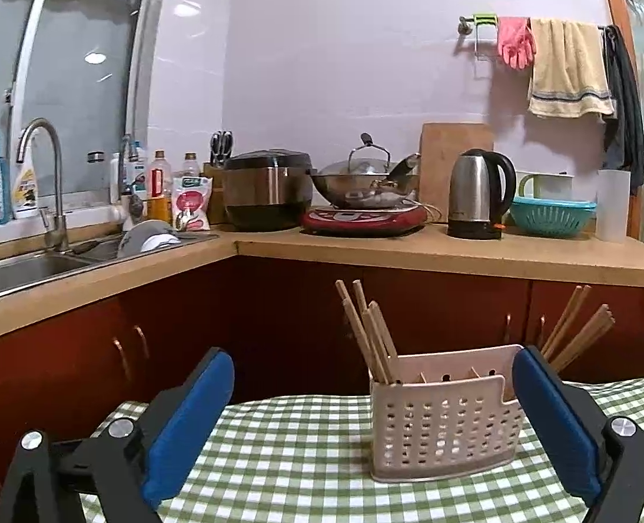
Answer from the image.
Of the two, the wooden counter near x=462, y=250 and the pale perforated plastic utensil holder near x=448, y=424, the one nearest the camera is the pale perforated plastic utensil holder.
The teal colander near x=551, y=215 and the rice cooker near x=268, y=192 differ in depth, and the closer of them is the teal colander.
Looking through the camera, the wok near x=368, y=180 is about 93.2 centimetres away.
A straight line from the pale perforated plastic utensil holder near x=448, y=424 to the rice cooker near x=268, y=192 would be 84.6 centimetres long.
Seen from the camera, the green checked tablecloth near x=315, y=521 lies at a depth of 31.4 centimetres.
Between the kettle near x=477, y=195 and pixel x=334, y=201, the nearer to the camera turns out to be the kettle near x=477, y=195.
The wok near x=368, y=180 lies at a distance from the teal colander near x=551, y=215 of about 50.8 centimetres.
